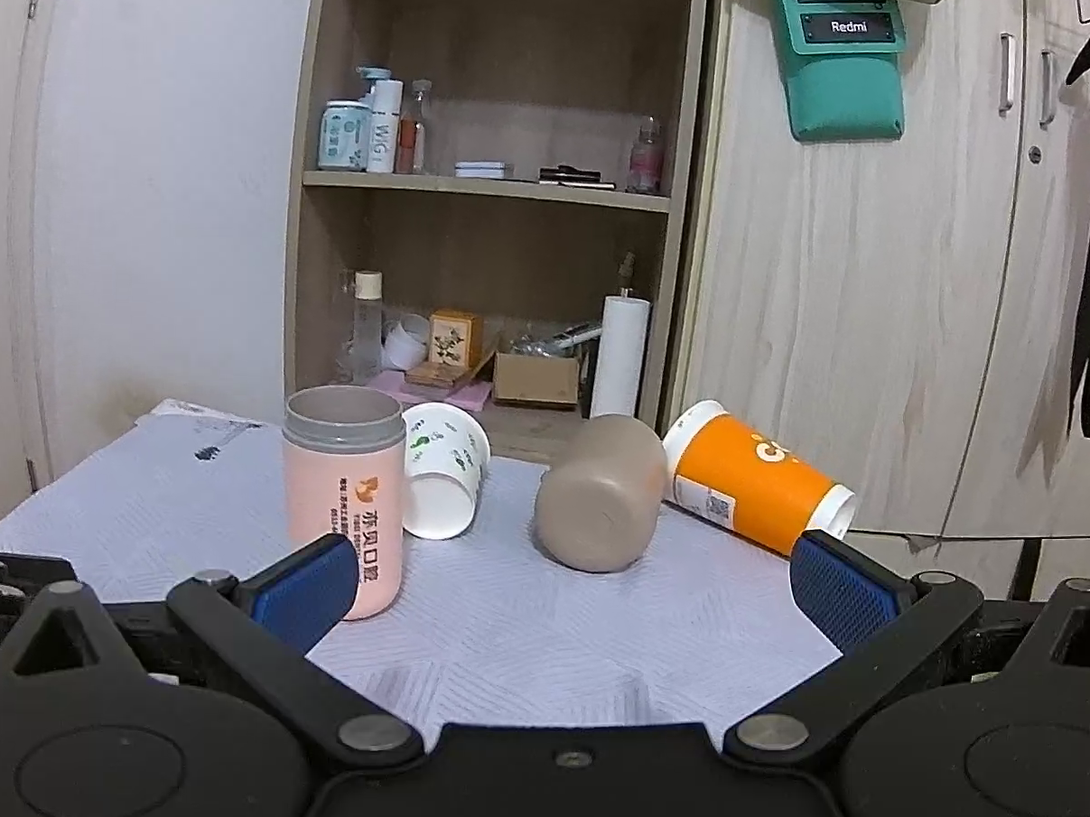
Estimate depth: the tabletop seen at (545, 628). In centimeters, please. 34.7 cm.
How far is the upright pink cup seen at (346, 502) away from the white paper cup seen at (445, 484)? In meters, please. 0.117 m.
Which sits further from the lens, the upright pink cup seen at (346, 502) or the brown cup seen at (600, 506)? The brown cup.
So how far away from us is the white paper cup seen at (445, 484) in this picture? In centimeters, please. 41.1 cm.
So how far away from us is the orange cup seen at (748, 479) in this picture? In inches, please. 17.7 in.
